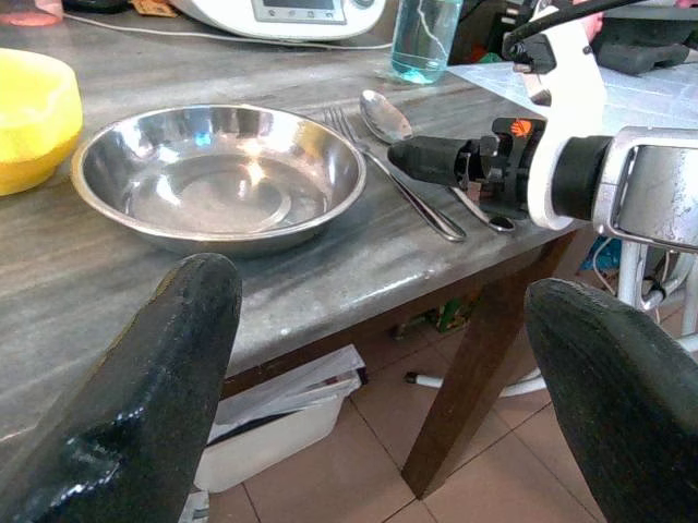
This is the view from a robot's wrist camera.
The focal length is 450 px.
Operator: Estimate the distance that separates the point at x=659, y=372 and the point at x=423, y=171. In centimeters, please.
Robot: 24.0 centimeters
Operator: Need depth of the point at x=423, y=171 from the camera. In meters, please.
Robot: 0.292 meters
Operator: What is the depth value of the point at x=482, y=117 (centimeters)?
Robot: 44.5 centimeters
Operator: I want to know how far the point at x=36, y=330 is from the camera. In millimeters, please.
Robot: 181 millimeters
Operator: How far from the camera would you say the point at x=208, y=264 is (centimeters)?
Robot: 8.9 centimeters
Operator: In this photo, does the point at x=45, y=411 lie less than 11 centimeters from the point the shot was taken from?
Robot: no
